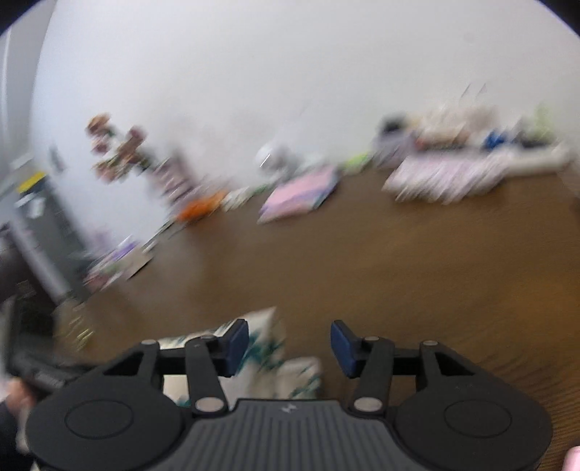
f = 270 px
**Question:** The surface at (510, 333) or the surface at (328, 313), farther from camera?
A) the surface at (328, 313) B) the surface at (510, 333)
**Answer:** A) the surface at (328, 313)

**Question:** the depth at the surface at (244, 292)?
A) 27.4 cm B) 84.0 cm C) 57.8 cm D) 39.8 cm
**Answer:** D) 39.8 cm

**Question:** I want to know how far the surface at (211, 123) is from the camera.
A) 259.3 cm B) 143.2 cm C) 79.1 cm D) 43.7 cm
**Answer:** C) 79.1 cm

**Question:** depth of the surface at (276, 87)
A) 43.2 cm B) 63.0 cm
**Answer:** B) 63.0 cm

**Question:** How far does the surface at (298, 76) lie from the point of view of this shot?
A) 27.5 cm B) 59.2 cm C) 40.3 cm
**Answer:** B) 59.2 cm

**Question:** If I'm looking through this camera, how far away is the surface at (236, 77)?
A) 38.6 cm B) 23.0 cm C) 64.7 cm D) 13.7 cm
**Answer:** C) 64.7 cm

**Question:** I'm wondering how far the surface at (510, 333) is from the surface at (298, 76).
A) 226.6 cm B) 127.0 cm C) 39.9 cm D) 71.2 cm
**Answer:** D) 71.2 cm

